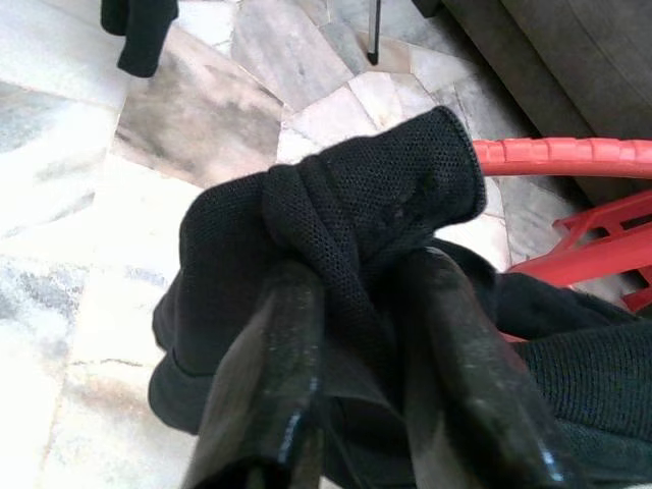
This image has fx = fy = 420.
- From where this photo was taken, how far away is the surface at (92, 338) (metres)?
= 0.632
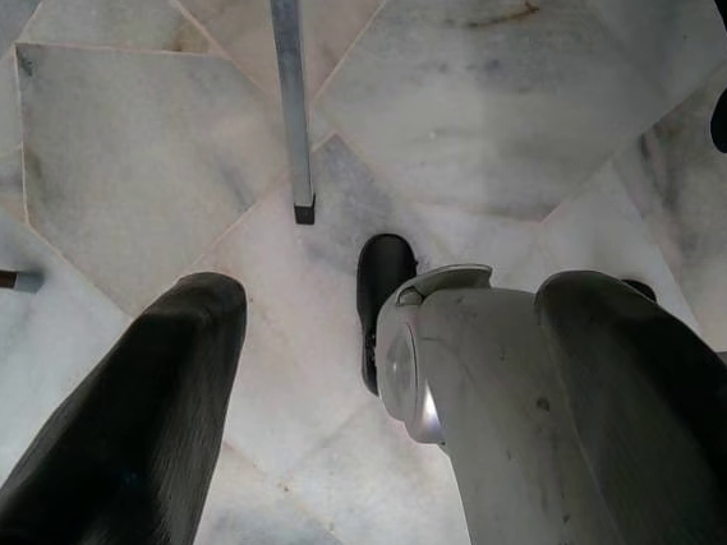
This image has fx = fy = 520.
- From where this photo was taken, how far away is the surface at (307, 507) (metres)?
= 0.648
